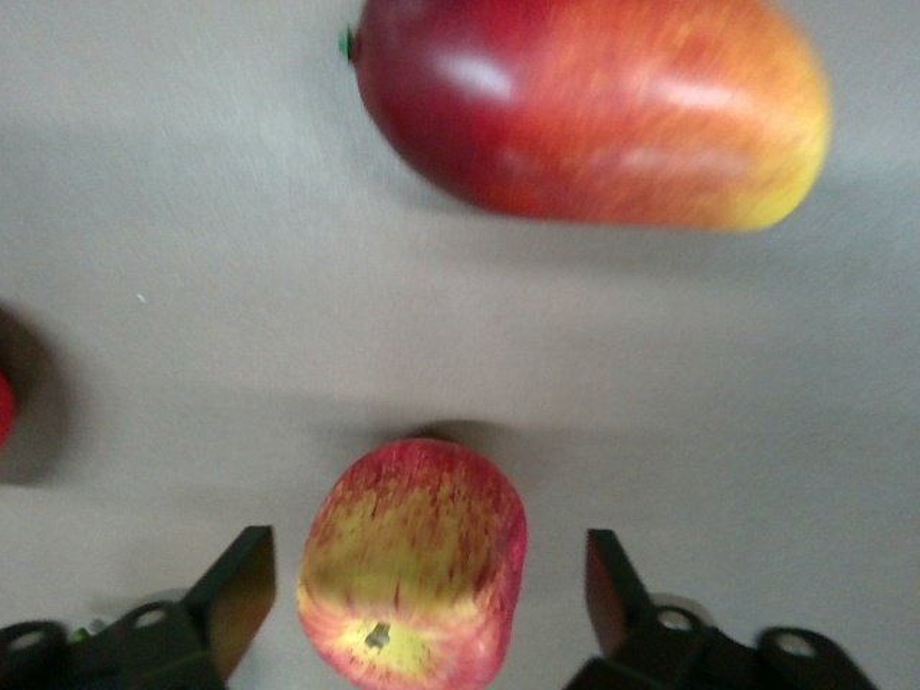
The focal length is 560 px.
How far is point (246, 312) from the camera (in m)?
0.198
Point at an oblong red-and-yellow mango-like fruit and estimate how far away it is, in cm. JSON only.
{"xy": [590, 108], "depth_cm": 12.2}
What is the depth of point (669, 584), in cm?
21.9
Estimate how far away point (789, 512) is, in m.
0.206
